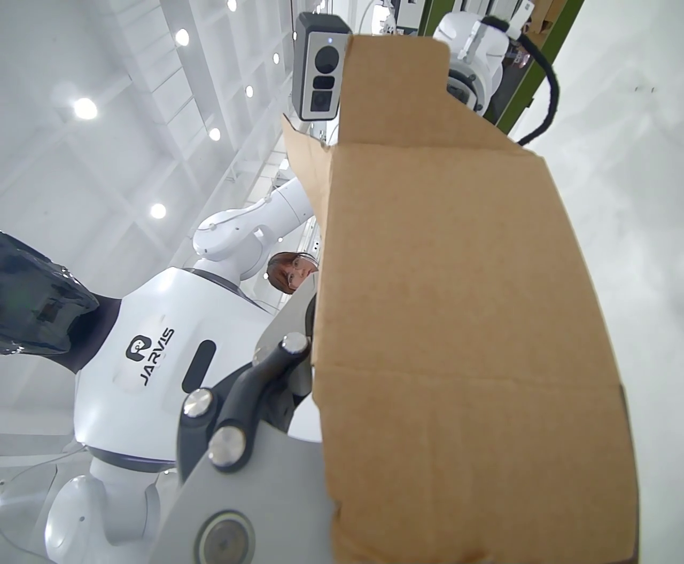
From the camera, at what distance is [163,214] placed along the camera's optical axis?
14.031ft

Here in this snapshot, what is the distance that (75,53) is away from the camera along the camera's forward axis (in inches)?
114.28

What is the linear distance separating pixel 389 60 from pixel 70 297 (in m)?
0.531

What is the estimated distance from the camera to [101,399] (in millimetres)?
294

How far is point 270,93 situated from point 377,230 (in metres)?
7.173

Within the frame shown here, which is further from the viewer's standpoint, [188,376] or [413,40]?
[188,376]

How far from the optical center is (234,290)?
0.432 m

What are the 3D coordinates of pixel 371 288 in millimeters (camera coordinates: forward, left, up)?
(63, -9, -6)

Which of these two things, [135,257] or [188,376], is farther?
[135,257]

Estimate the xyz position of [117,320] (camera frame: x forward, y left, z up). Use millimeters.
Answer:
(352, 313, -80)

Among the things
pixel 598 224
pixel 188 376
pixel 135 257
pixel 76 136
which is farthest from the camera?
pixel 135 257

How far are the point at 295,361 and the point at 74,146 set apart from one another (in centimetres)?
496.2

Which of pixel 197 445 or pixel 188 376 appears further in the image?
pixel 188 376

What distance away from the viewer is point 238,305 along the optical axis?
0.404 m

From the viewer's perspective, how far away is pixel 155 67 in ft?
12.060

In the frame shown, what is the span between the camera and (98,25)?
3.009 meters

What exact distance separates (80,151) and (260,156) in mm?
3374

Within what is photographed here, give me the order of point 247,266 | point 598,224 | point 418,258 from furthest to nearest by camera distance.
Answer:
point 247,266 → point 598,224 → point 418,258

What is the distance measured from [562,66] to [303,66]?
0.401 m

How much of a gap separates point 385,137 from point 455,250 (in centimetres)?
4.5

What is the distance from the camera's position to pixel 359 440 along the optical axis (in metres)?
0.048

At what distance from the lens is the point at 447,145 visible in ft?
0.277

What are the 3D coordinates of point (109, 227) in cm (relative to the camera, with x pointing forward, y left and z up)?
(375.0, 345.4, 57.4)
